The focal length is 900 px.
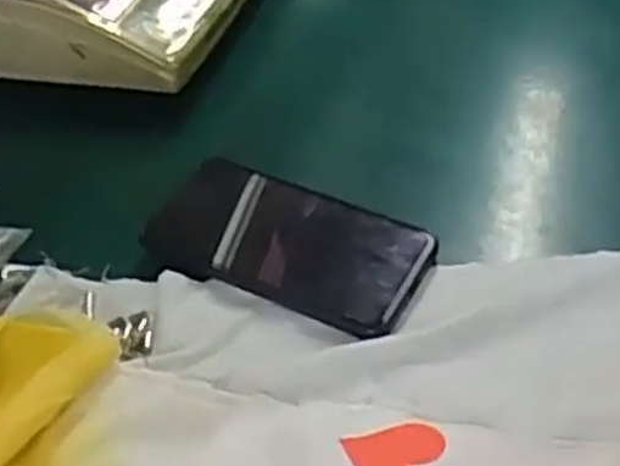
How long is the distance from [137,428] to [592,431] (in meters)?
0.214

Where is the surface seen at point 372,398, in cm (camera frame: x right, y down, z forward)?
(3.1, 8.0, 44.8)

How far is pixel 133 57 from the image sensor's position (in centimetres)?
62.2

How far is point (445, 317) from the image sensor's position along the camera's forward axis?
473 millimetres

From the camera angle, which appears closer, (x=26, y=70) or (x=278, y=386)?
(x=278, y=386)

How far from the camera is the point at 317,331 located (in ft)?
1.588

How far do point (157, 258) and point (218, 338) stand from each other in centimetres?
7.6

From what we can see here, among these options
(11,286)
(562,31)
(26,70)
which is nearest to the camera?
(11,286)

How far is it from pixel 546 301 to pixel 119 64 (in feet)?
1.101

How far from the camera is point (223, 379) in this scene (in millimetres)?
458

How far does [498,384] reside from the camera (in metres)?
0.442

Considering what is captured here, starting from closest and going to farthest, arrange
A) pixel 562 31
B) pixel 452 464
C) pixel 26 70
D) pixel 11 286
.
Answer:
pixel 452 464, pixel 11 286, pixel 26 70, pixel 562 31

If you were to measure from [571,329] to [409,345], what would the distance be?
0.272 ft

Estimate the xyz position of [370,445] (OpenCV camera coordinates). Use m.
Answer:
(0.029, 0.099, 0.431)

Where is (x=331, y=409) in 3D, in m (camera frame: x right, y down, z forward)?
(0.011, 0.085, 0.447)

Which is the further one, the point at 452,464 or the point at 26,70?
the point at 26,70

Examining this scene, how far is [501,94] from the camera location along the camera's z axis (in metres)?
0.983

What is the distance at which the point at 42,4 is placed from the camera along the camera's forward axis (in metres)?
0.615

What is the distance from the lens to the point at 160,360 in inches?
18.70

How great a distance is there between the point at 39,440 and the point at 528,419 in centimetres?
23.1

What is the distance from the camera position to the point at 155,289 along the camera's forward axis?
0.515 metres

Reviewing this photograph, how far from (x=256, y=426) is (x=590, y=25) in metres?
0.654

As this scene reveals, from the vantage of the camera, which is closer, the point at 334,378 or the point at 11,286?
the point at 334,378
